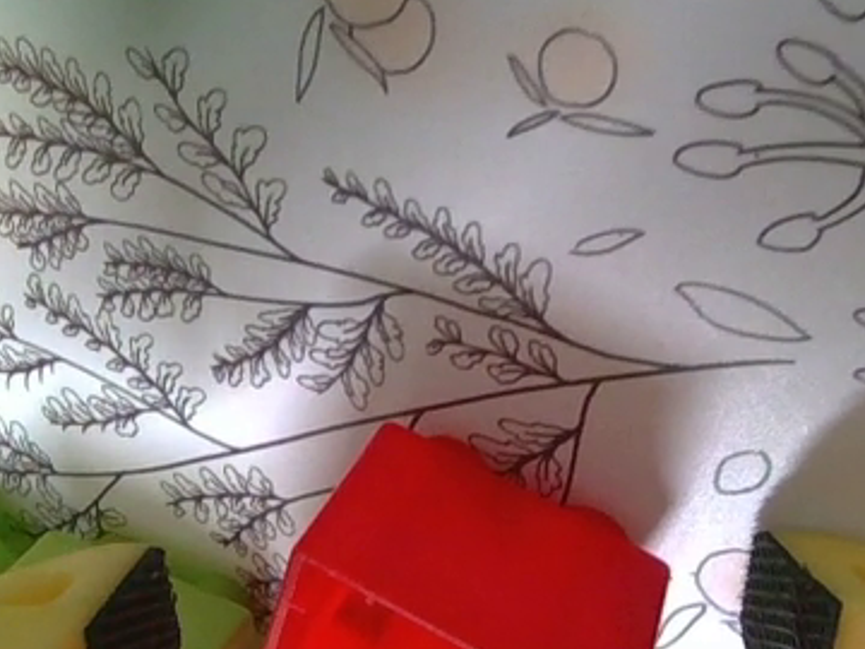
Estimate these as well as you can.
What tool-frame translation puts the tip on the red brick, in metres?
Move 0.000 m to the right, 0.007 m up and 0.006 m back.
